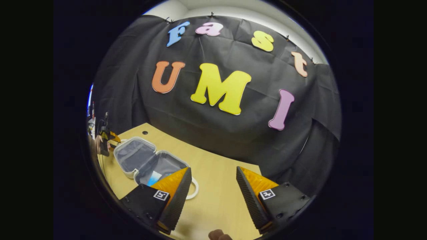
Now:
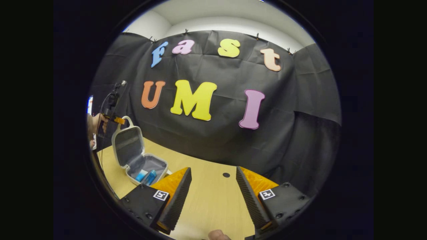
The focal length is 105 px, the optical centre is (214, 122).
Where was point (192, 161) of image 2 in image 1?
[212, 157]
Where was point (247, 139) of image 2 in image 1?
[271, 138]
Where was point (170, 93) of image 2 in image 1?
[191, 77]
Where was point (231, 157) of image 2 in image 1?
[251, 156]
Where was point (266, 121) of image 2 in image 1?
[290, 123]
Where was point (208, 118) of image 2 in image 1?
[238, 113]
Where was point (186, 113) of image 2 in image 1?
[212, 103]
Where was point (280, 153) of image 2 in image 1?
[294, 155]
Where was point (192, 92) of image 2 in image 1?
[222, 80]
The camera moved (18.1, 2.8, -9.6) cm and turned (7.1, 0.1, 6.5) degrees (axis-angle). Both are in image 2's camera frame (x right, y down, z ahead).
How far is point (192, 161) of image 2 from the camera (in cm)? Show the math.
In image 1: (212, 157)
Lens distortion: too large to triangulate
Depth by eye ≈ 76.2 cm
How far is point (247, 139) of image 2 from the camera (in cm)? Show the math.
In image 1: (271, 138)
Lens distortion: too large to triangulate
Depth by eye ≈ 76.0 cm
